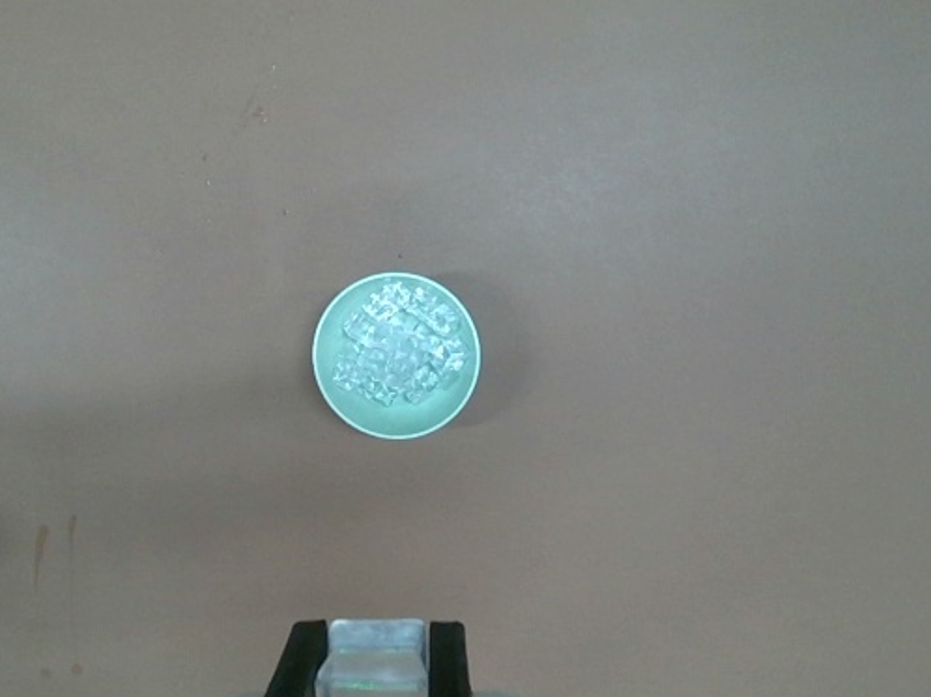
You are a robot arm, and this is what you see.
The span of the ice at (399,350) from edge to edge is 10.3 centimeters.
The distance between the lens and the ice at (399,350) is 60.2 centimeters.
